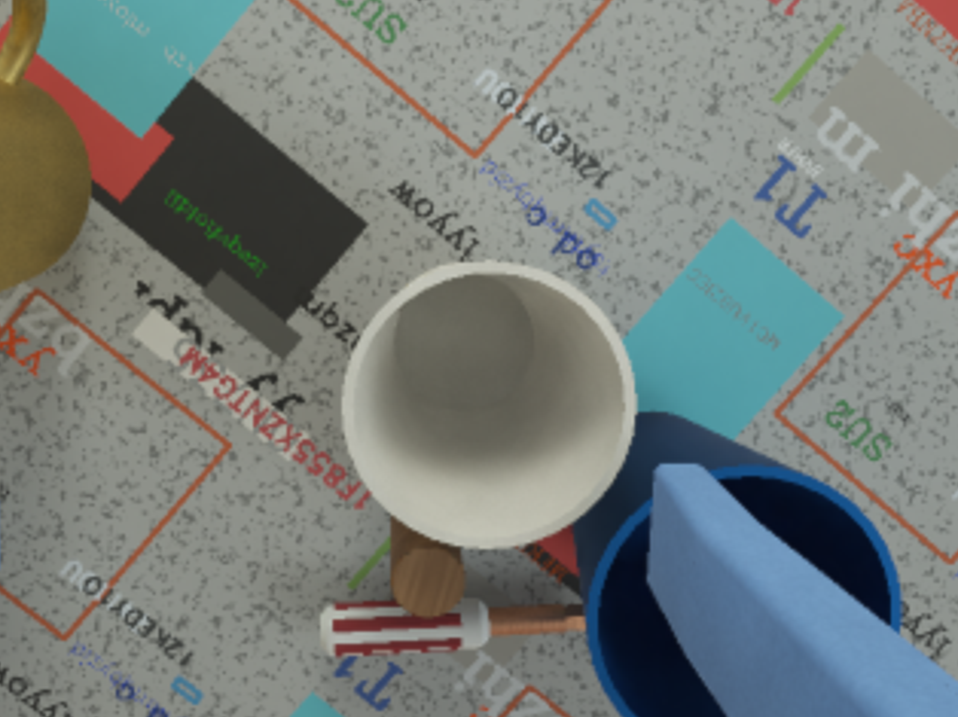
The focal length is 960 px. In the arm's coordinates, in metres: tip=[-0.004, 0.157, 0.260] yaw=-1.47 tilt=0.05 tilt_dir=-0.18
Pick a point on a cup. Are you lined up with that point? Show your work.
Cup: pixel (489, 404)
Where the gripper would land: (357, 305)
Error right in the image ≈ 0.048 m
Error up in the image ≈ -0.035 m
Image right, in the arm's axes = (cos(yaw), sin(yaw)) = (cos(-1.47), sin(-1.47)) = (0.101, -0.995)
Image up, in the arm's axes = (-sin(yaw), cos(yaw)) = (0.995, 0.101)
Move = error right × image right + error up × image up = 0.048 × (0.101, -0.995) + (-0.035) × (0.995, 0.101) = (-0.030, -0.051) m
Target = tip + move = (-0.004, 0.157) + (-0.030, -0.051) = (-0.034, 0.106) m
Distance to move = √((-0.030)² + (-0.051)²) = 0.059 m
Lined up (within 0.02 m)? 0.059 ≥ 0.02, so no
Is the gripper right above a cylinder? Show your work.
Cylinder: pixel (425, 572)
Where the gripper would land: (357, 305)
Error right in the image ≈ 0.022 m
Error up in the image ≈ -0.064 m
Image right, in the arm's axes = (cos(yaw), sin(yaw)) = (cos(-1.47), sin(-1.47)) = (0.101, -0.995)
Image up, in the arm's axes = (-sin(yaw), cos(yaw)) = (0.995, 0.101)
Move = error right × image right + error up × image up = 0.022 × (0.101, -0.995) + (-0.064) × (0.995, 0.101) = (-0.061, -0.028) m
Target = tip + move = (-0.004, 0.157) + (-0.061, -0.028) = (-0.065, 0.129) m
Distance to move = √((-0.061)² + (-0.028)²) = 0.067 m
Lined up (within 0.02 m)? 0.067 ≥ 0.02, so no
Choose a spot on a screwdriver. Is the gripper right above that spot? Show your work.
Screwdriver: pixel (456, 630)
Where the gripper would land: (357, 305)
Error right in the image ≈ 0.037 m
Error up in the image ≈ -0.112 m
Image right, in the arm's axes = (cos(yaw), sin(yaw)) = (cos(-1.47), sin(-1.47)) = (0.101, -0.995)
Image up, in the arm's axes = (-sin(yaw), cos(yaw)) = (0.995, 0.101)
Move = error right × image right + error up × image up = 0.037 × (0.101, -0.995) + (-0.112) × (0.995, 0.101) = (-0.108, -0.048) m
Target = tip + move = (-0.004, 0.157) + (-0.108, -0.048) = (-0.112, 0.109) m
Distance to move = √((-0.108)² + (-0.048)²) = 0.118 m
Lined up (within 0.02 m)? 0.118 ≥ 0.02, so no
